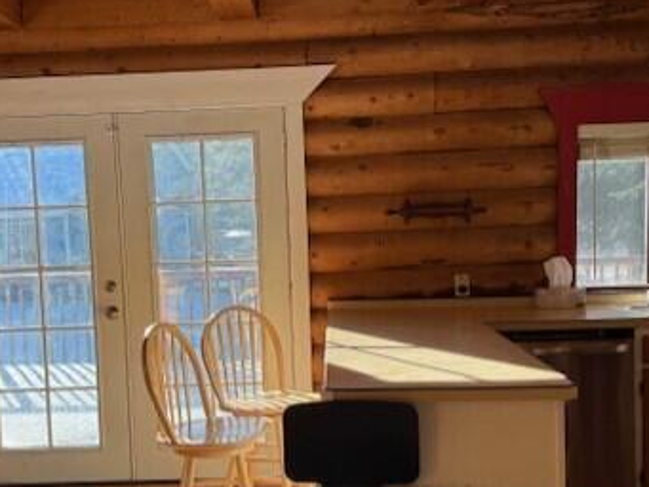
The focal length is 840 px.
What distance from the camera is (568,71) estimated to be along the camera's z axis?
4.17 metres

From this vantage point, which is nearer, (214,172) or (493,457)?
(493,457)

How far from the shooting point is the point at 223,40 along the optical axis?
413 centimetres

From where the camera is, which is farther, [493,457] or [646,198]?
[646,198]

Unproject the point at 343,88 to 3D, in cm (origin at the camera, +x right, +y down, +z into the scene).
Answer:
(9, -75, 415)

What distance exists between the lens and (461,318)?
3772mm

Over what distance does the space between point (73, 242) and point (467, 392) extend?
8.44 ft

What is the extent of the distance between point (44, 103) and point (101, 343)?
4.03ft

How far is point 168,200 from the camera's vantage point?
4.16 m

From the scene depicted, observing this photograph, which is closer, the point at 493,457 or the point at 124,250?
the point at 493,457

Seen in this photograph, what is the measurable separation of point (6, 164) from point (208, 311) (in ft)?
4.13

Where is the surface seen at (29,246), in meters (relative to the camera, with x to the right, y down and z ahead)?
(-1.50, 0.01, 4.15)

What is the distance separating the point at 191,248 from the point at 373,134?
3.49 feet

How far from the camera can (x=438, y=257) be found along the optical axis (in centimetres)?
419

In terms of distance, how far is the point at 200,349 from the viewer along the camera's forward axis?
3684 millimetres

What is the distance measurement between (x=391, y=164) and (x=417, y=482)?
2.18m

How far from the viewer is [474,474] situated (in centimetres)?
224

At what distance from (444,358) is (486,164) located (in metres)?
1.74

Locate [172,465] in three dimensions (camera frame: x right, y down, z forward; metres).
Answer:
(-0.78, 1.14, 4.20)

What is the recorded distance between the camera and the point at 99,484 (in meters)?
4.18

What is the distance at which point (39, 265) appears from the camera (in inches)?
163
